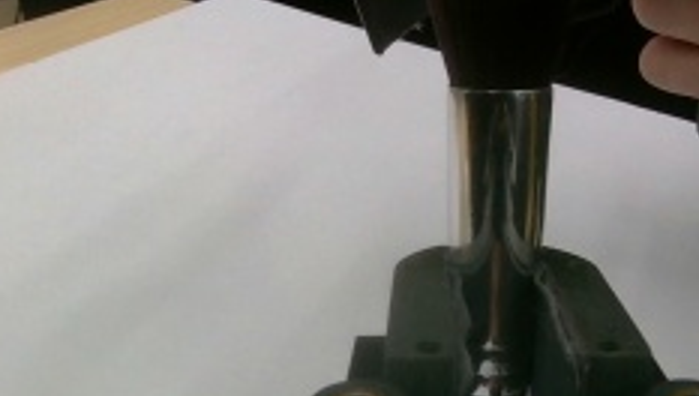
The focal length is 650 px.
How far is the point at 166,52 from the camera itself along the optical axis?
1.573 ft

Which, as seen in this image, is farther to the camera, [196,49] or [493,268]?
[196,49]

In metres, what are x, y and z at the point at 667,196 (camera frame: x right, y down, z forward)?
(0.189, -0.002, 0.368)

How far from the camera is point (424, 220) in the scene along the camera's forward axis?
334mm

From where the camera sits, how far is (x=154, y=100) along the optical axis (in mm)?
419

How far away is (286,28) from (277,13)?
0.031 meters

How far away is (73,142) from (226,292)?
0.491 ft

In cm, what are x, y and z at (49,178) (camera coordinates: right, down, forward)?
(-14.7, -0.9, 34.3)

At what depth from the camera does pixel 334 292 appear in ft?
0.932

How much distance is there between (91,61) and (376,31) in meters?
0.357

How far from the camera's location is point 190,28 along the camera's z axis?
0.521 meters

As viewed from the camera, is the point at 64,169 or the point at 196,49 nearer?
the point at 64,169

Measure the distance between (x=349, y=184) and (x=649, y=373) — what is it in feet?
0.953

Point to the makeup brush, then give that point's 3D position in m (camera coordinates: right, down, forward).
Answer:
(499,187), at (0.019, -0.001, 0.080)

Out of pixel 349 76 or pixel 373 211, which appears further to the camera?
pixel 349 76

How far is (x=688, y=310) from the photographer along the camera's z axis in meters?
0.286

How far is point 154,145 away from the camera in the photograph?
0.377 m

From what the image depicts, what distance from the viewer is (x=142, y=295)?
0.277m
